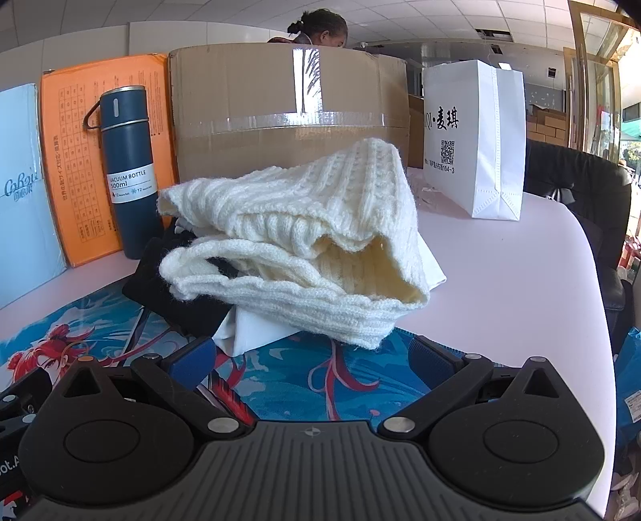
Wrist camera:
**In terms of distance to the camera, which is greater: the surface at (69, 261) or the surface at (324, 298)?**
That's the surface at (69, 261).

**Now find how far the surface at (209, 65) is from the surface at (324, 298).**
Roughly 378 millimeters.

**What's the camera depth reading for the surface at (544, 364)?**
Somewhere near 66 millimeters.

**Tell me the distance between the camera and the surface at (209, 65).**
Approximately 339 millimeters.

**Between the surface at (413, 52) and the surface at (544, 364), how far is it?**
It's about 5902 millimeters.

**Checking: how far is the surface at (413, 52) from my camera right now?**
The surface at (413, 52) sits about 4144 millimeters away.

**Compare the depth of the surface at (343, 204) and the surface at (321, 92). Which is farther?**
It would be the surface at (321, 92).

